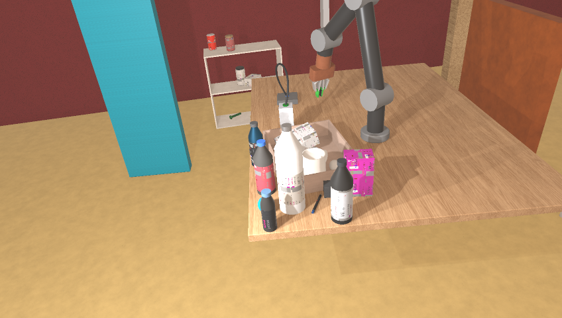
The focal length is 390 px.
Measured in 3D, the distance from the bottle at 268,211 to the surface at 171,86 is 5.3 feet.
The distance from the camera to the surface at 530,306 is 5.5 feet.
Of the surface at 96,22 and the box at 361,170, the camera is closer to the box at 361,170.
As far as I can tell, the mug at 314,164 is 4.7 feet from the camera.
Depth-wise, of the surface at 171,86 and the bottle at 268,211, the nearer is the bottle at 268,211.
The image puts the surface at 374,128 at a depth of 5.5 feet.
